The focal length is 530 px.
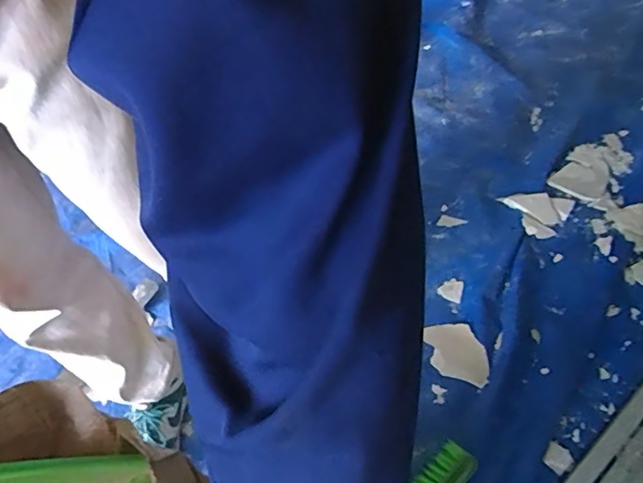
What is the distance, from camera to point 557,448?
3.310 feet

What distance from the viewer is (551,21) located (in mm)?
1826

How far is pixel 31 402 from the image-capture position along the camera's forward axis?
46.5 centimetres

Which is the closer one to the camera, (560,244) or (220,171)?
(220,171)

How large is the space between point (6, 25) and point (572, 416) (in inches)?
43.20

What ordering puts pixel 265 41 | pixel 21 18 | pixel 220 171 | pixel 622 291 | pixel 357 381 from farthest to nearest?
pixel 622 291 → pixel 21 18 → pixel 357 381 → pixel 220 171 → pixel 265 41

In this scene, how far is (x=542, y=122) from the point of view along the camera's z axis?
1.453 metres

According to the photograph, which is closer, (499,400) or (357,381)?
(357,381)

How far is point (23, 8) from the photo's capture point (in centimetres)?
42.0

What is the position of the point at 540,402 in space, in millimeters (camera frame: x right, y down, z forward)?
(436, 320, 1058)

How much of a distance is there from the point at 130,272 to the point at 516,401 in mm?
865

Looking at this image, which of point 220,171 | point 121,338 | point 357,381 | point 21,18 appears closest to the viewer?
point 220,171

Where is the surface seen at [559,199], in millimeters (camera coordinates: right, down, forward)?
(589, -105, 1313)

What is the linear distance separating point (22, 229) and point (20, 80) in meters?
0.233

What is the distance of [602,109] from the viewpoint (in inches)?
60.14

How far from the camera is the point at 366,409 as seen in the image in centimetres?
17.4

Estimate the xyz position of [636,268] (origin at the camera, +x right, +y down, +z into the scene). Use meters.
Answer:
(0.728, 0.062, 1.225)

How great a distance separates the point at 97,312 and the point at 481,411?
2.423 ft

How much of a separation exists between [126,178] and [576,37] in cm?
163.7

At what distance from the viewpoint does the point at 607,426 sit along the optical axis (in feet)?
3.394

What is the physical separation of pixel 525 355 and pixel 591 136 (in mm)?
704

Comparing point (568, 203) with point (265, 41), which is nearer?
point (265, 41)

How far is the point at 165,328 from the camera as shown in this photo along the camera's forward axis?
3.769 ft
